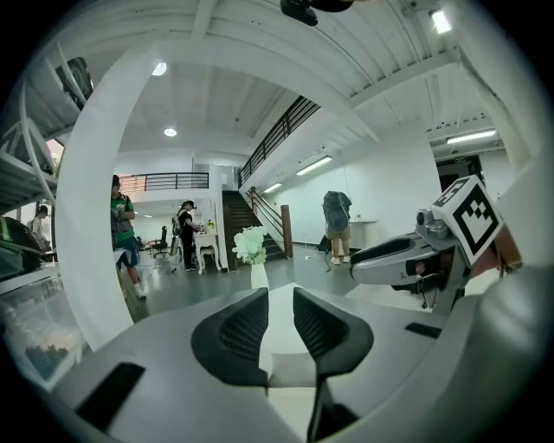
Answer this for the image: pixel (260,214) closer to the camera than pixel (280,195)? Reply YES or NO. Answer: YES
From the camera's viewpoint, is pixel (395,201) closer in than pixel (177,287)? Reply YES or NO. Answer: NO
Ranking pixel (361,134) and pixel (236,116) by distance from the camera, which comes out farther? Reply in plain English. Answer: Pixel (236,116) is deeper.
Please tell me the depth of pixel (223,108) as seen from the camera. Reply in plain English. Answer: Its depth is about 3.76 metres.
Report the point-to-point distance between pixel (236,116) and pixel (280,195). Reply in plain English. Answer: Approximately 3.81 metres.
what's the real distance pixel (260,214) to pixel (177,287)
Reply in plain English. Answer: approx 3.19 metres
